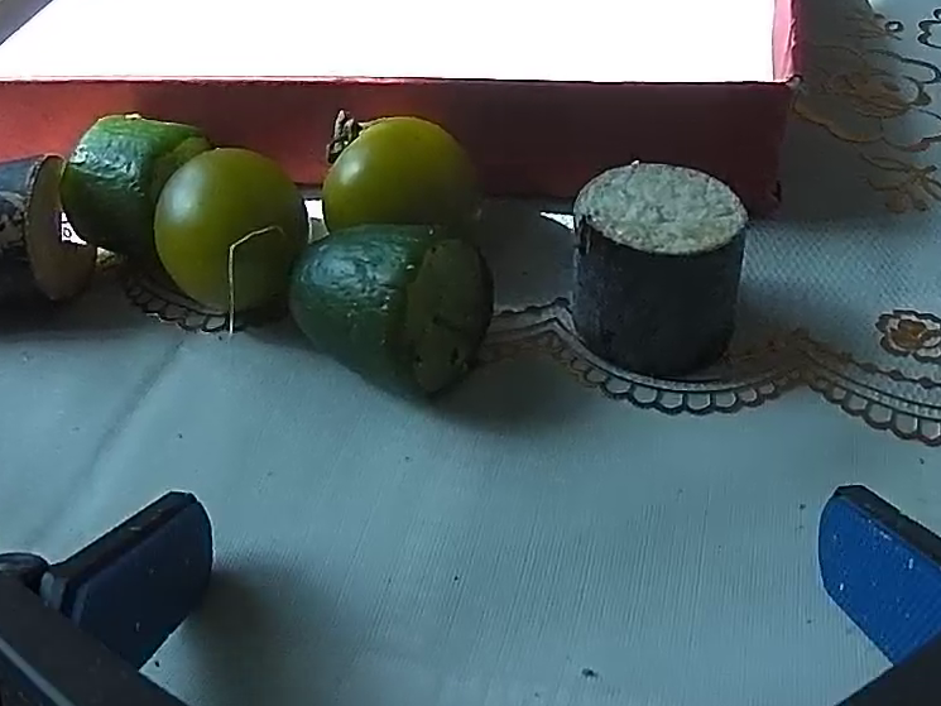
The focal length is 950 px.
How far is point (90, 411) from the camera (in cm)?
18.0
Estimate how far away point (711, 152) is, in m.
0.215
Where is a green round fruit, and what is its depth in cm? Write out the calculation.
Pixel: (226, 217)
Edges: (198, 304), (259, 154)
Span in pixels = √((259 − 198)² + (304 − 154)²) = 162 px
Real span ≈ 3.4 cm
Depth = focal length × real span / span in pixels = 950 × 3.4 / 162 = 19.9 cm
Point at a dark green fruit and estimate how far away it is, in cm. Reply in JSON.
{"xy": [395, 303], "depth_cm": 16.7}
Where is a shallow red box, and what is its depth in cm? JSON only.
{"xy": [577, 13], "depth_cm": 31.0}
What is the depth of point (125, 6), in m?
0.334
